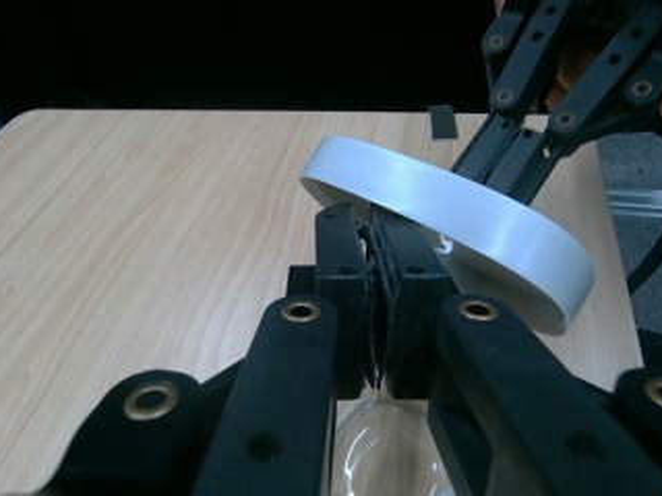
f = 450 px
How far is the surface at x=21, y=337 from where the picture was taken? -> 305 millimetres.
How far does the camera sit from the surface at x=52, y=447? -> 253 millimetres.
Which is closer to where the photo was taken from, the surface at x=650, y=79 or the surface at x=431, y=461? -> The surface at x=650, y=79.
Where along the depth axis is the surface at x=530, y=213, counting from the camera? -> 131 millimetres.
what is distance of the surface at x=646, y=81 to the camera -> 146 millimetres.
